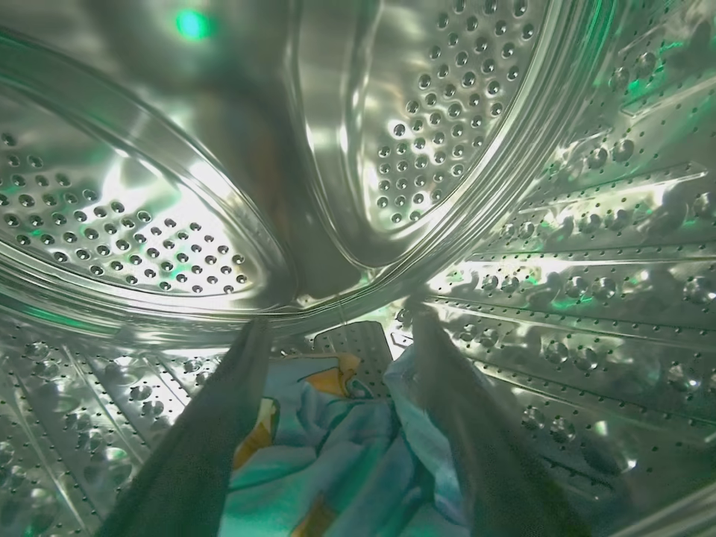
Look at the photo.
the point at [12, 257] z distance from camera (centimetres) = 27.3
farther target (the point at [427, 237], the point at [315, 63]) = point at [427, 237]
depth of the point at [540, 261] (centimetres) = 26.0
